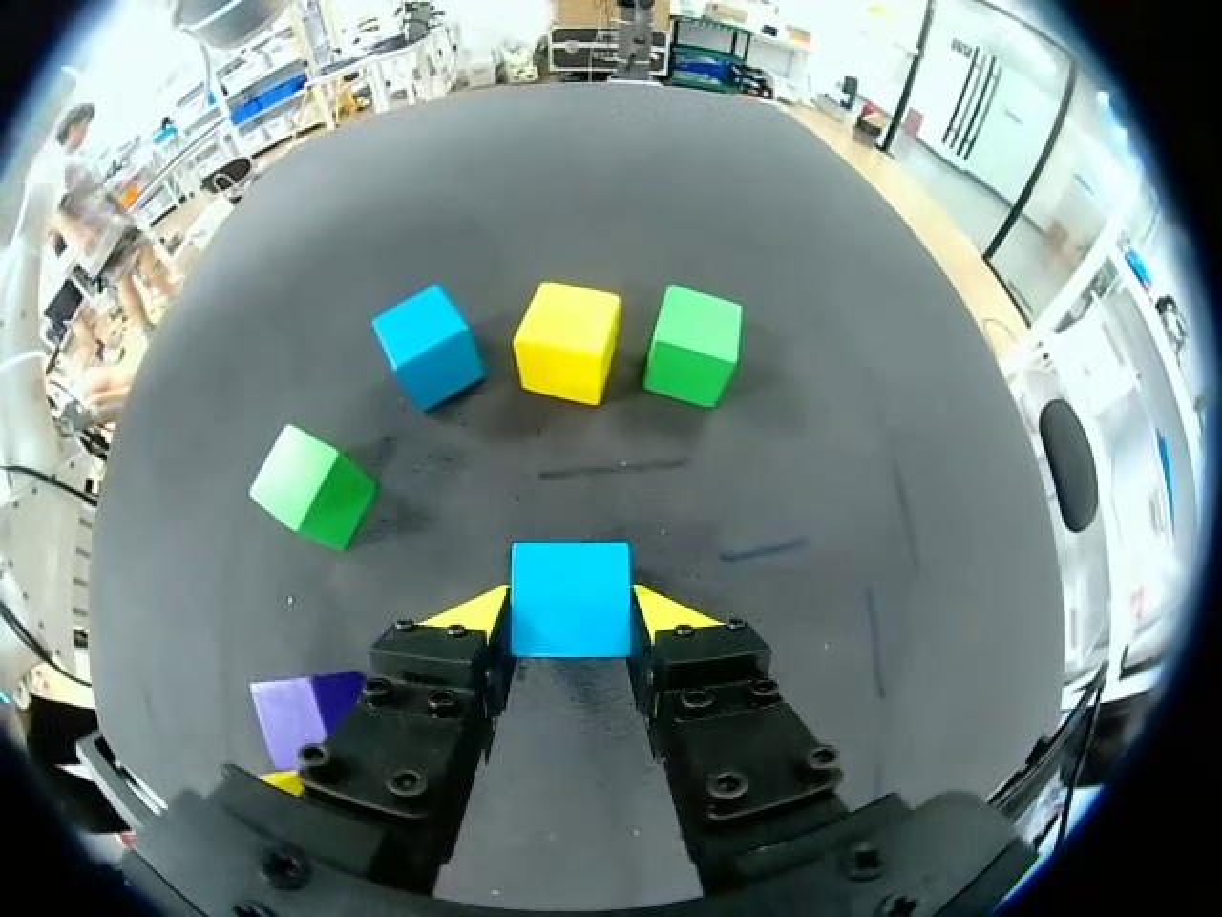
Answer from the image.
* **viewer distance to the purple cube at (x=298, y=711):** 7cm
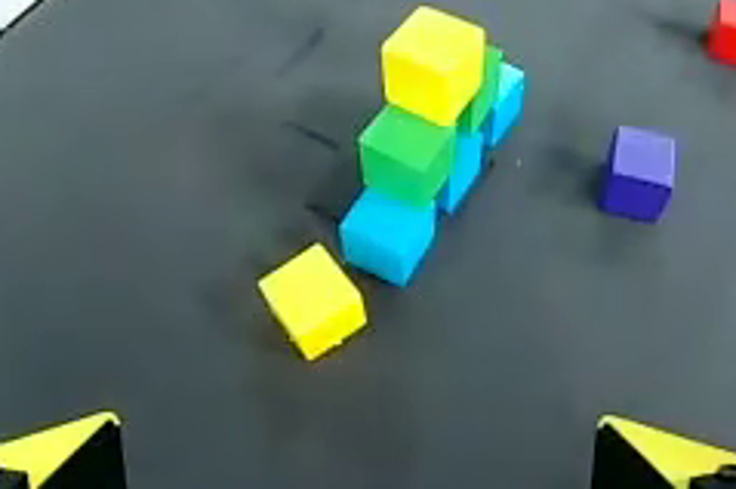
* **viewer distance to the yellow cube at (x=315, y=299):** 25cm
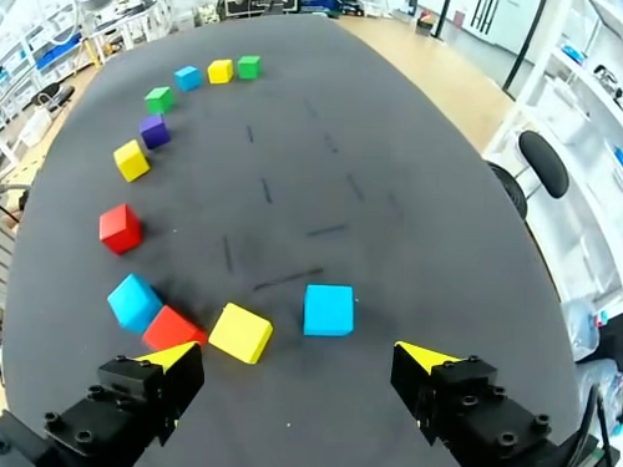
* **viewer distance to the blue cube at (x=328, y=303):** 17cm
